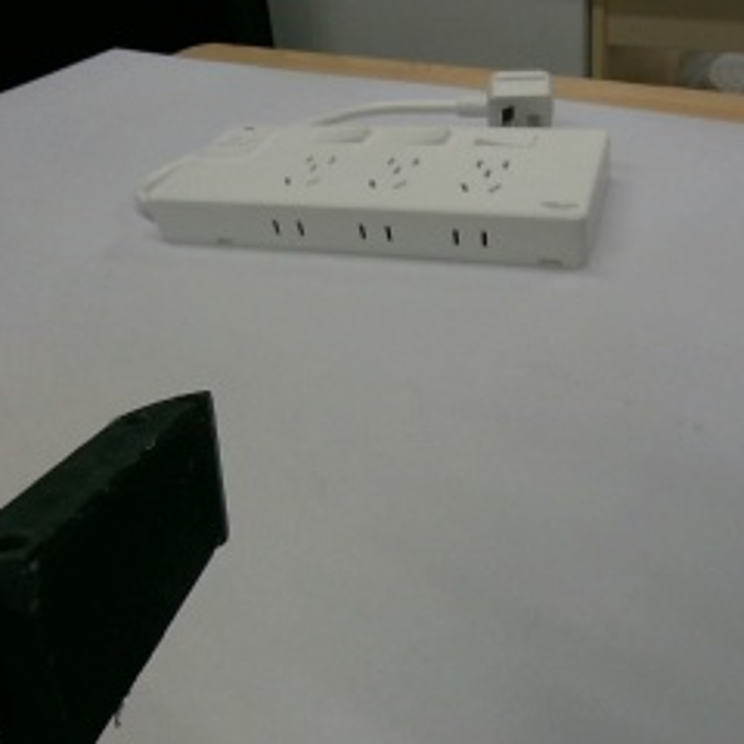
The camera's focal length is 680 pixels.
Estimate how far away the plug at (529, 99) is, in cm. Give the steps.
True size ≈ 3.4 cm
Edges: (488, 99), (553, 99)
Size in the image = 553 − 488 = 65 px
Distance from the camera = focal length × true size ÷ size in the image = 680 × 3.4 ÷ 65 = 35.6 cm
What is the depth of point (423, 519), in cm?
19.4
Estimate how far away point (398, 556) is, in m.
0.186
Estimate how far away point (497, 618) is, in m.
0.169
